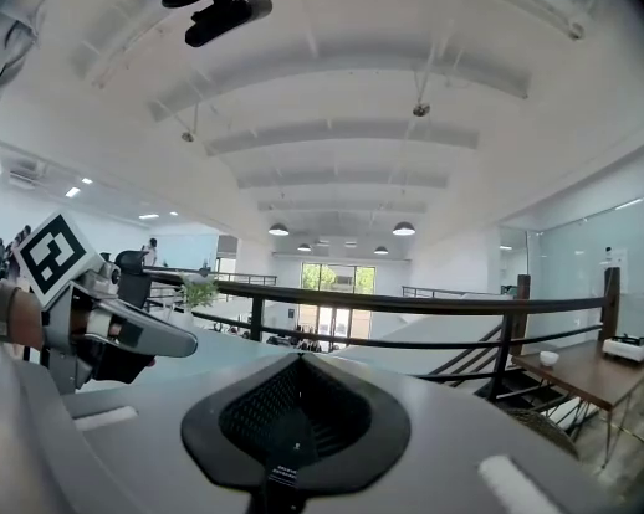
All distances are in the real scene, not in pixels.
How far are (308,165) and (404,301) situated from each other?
4.276 metres

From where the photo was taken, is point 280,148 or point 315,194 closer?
point 280,148

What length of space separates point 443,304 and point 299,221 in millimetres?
5829

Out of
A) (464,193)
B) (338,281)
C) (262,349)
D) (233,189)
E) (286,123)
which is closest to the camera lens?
(262,349)

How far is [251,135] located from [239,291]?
12.204 ft

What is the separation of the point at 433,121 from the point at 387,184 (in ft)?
6.339

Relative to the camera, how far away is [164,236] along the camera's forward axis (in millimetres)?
5283

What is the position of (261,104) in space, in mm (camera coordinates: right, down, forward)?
(-929, -2545, 2527)

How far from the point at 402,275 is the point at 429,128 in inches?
178.69

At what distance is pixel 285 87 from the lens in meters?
2.216

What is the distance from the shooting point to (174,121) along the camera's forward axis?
7.522ft

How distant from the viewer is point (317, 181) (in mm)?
4661

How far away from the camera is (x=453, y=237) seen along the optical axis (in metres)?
4.105

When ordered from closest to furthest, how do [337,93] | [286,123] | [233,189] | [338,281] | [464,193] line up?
[337,93] < [286,123] < [464,193] < [233,189] < [338,281]

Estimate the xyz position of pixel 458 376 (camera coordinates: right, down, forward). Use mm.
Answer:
(749, 630, 803)

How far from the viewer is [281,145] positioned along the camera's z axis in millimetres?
3583

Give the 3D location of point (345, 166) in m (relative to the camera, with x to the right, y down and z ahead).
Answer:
(0.577, -2.146, 4.271)

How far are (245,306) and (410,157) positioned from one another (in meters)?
5.664

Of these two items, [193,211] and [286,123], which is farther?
[193,211]

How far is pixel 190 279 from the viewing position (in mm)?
738

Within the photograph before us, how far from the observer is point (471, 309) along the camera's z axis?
0.807 metres

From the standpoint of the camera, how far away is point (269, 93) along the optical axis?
2305mm

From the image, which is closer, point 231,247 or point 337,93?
point 337,93
